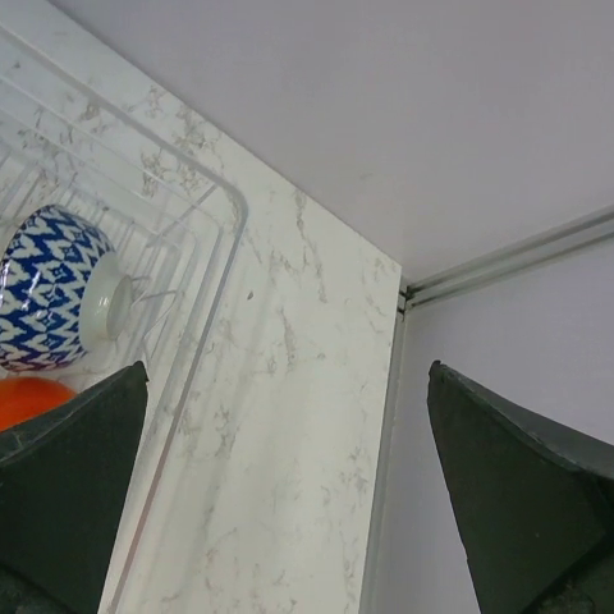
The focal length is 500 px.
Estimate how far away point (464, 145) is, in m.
0.53
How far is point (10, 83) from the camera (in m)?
0.43
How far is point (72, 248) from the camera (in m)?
0.31
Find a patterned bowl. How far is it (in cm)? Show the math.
Pixel: (49, 287)
Edge pixels: (26, 371), (92, 224)
Apparent size = √((92 − 26)² + (371 − 224)²) = 161 px
Real size ≈ 10.3 cm
Depth = focal length × real size ÷ apparent size = 500 × 10.3 ÷ 161 = 32.0 cm
